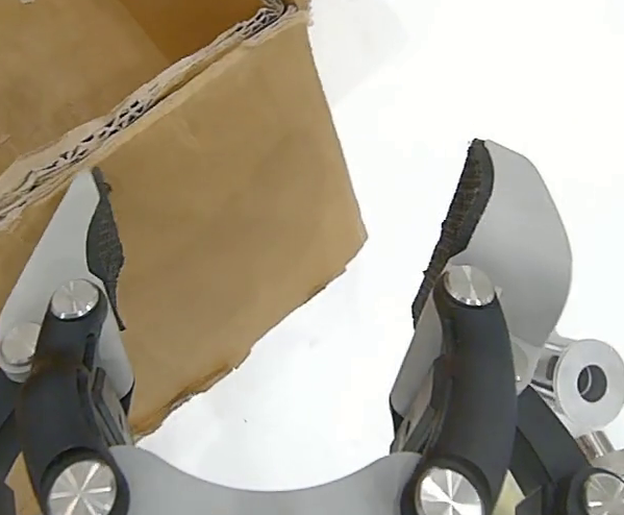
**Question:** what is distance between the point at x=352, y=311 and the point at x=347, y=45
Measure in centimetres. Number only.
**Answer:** 17.0

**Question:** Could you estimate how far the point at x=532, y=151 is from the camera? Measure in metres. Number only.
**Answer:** 0.348

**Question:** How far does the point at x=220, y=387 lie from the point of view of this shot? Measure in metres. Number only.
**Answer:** 0.301

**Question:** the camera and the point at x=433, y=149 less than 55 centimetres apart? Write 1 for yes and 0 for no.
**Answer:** 1

